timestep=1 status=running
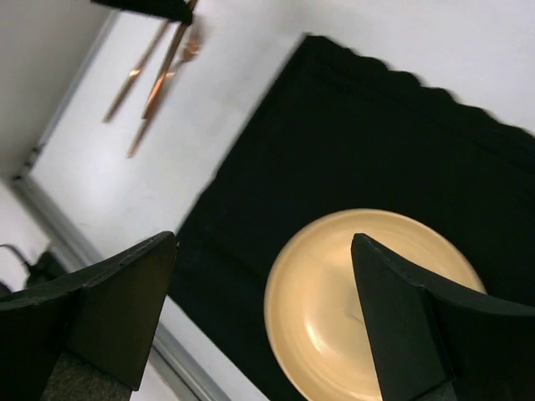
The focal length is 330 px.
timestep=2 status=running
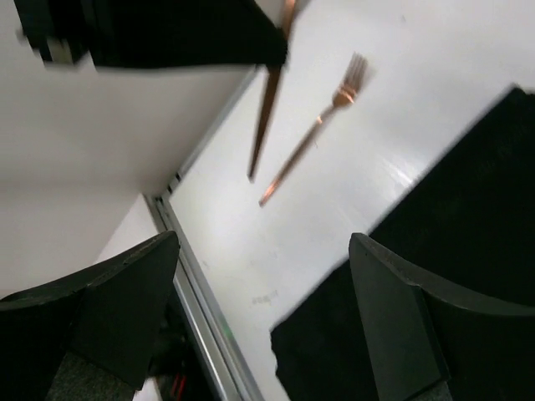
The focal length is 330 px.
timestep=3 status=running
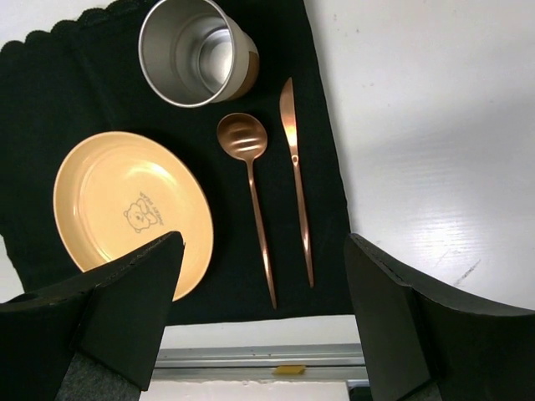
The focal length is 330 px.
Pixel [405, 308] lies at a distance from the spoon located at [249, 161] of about 26 cm.
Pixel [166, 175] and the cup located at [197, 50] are 13 cm apart.
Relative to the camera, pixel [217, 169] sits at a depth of 34 cm.
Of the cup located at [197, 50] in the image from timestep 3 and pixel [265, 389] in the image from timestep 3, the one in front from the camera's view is the cup located at [197, 50] in the image from timestep 3.
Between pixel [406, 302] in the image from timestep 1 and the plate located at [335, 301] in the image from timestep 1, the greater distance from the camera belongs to the plate located at [335, 301] in the image from timestep 1.
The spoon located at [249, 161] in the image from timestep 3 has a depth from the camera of 33 cm.
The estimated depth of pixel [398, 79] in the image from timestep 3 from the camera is 29 cm.
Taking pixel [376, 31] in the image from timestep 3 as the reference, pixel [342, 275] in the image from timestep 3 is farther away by 6 cm.
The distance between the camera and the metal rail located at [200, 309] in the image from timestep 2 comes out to 47 cm.
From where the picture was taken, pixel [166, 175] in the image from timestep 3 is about 35 cm away.
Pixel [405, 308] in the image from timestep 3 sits 8 cm from the camera.
